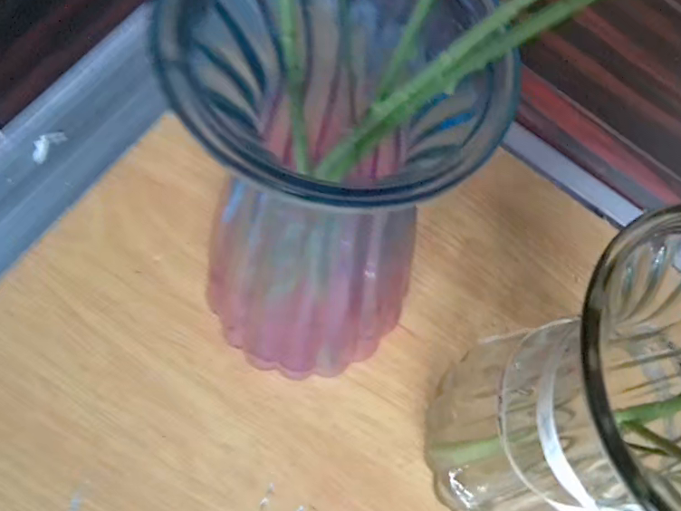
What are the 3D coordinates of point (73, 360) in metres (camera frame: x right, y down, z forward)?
(-0.127, 0.047, 0.353)

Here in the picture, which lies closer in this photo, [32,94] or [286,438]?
[286,438]

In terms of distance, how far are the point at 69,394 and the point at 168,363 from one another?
45mm

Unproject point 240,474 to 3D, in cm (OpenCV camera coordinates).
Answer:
(-4.5, 10.3, 34.1)

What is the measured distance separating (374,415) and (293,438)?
0.044 metres

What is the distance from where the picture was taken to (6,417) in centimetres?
34.2

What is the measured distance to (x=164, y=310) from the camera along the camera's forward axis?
0.364 m

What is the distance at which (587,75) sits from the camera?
0.340 meters

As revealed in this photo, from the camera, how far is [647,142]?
352mm

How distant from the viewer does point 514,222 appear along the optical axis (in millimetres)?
396

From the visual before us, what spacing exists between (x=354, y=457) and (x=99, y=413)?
0.128m

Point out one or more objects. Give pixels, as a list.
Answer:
- pink vase [305,268]
- clear vase [504,429]

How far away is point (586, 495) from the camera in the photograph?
0.209 metres

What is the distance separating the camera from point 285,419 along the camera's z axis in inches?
13.82

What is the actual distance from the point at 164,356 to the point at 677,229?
0.889ft

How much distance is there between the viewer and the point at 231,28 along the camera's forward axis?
0.187 meters

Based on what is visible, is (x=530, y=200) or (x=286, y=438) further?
(x=530, y=200)
